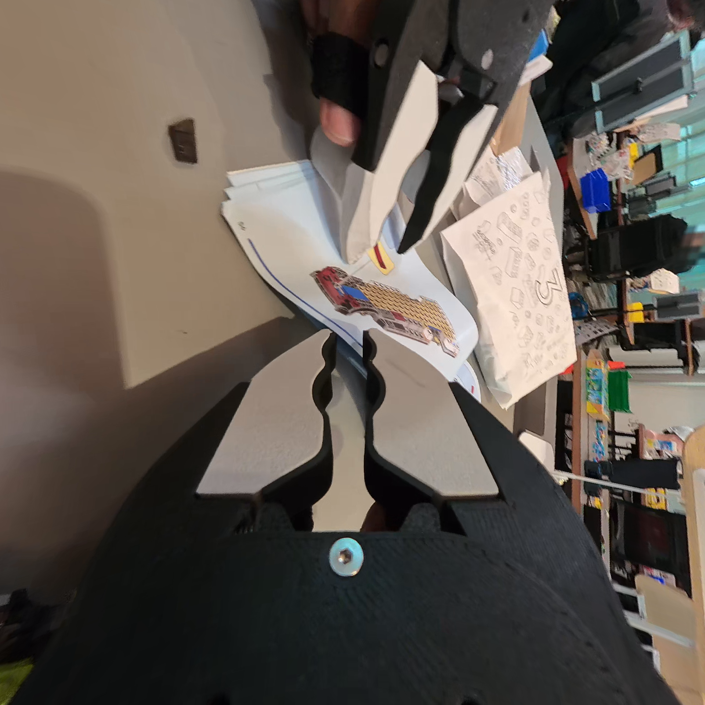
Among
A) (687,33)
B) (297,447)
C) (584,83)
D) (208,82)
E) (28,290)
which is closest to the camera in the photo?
(297,447)

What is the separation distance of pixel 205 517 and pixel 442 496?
0.161 ft

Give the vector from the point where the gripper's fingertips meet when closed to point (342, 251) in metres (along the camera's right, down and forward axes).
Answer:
(-0.005, -0.051, 0.030)

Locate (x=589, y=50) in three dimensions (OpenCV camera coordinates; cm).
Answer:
(112.8, -143.7, 140.5)

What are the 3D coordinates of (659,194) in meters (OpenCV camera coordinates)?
(3.289, -1.689, 3.167)

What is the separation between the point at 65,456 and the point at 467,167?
23.7 cm

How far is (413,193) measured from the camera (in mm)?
201

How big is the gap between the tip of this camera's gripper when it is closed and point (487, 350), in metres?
0.186

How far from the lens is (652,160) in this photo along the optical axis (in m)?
3.666

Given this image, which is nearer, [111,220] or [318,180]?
[111,220]

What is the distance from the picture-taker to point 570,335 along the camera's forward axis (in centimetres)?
31.9

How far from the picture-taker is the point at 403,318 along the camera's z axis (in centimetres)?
18.6

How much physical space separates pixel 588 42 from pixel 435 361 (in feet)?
7.239

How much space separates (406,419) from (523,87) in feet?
1.756

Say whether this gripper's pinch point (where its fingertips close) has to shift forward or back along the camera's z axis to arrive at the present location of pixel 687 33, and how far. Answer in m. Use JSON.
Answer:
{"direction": "forward", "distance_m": 1.041}

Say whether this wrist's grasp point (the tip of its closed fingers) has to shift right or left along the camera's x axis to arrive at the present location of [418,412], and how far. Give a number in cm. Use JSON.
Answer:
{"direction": "right", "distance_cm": 2.0}

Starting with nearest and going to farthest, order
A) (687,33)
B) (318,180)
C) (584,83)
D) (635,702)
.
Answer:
(635,702)
(318,180)
(687,33)
(584,83)

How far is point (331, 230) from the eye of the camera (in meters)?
0.177

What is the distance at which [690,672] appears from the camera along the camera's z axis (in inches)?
45.45

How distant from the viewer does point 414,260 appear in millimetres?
224

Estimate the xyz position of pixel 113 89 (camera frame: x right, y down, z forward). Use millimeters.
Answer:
(-90, -99, 111)

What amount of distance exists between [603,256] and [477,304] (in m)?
4.025

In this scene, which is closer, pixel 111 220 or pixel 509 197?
pixel 111 220

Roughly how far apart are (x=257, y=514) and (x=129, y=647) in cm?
2.5

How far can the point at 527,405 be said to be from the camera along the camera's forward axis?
1.338 ft

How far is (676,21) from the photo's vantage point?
862mm

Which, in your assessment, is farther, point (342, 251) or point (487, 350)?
point (487, 350)
